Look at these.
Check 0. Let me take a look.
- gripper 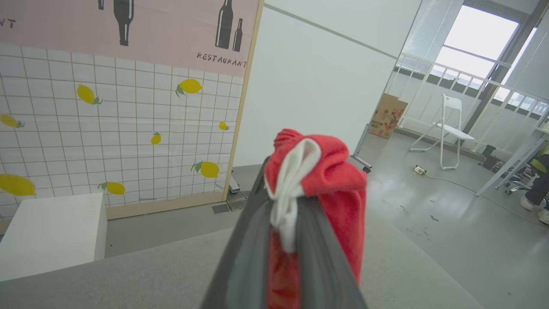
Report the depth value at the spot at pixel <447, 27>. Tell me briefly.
Somewhere near 3.0 metres.
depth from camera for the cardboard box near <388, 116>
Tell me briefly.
Somewhere near 2.8 metres.
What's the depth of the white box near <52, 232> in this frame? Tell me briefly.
Roughly 0.6 metres.
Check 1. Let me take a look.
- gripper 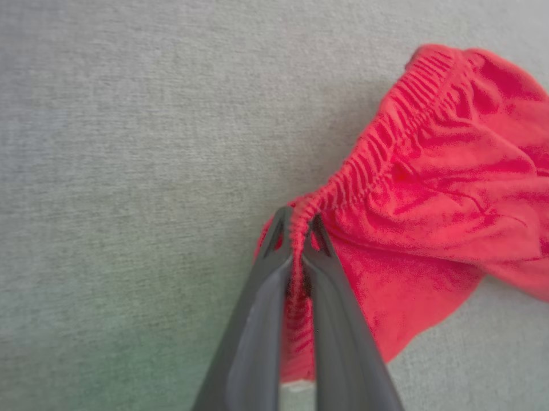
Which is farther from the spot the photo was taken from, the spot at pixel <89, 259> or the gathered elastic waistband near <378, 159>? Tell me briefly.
Looks like the gathered elastic waistband near <378, 159>.
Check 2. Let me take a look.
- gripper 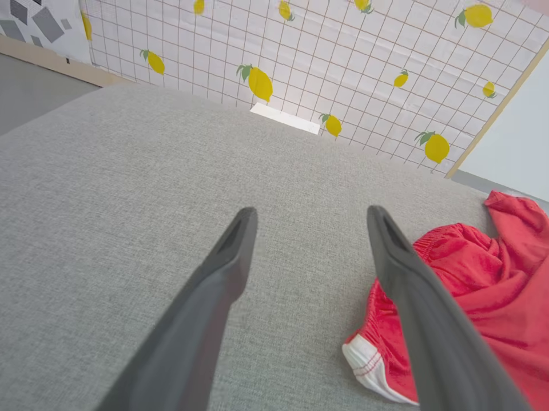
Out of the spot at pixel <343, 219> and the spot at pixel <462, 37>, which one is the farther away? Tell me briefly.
the spot at pixel <462, 37>
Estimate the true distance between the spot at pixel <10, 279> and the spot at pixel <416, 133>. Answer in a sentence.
The distance is about 0.9 metres.
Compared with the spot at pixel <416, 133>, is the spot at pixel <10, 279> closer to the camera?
yes
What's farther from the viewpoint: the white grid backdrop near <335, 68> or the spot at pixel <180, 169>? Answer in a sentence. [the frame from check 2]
The farther one is the white grid backdrop near <335, 68>.
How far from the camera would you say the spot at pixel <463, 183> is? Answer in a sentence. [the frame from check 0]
It's about 2.2 metres away.
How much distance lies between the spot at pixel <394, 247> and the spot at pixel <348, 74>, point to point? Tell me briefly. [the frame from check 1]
approx 0.1 metres
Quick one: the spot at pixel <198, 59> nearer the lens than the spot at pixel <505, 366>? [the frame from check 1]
yes
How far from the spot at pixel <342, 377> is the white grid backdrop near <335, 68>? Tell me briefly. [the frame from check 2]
roughly 0.8 metres
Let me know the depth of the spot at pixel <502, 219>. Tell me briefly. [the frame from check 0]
About 1.7 metres.
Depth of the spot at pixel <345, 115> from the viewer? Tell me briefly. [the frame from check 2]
Depth: 0.9 metres.
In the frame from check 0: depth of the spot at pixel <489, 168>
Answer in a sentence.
The camera is 2.8 metres from the spot at pixel <489, 168>.
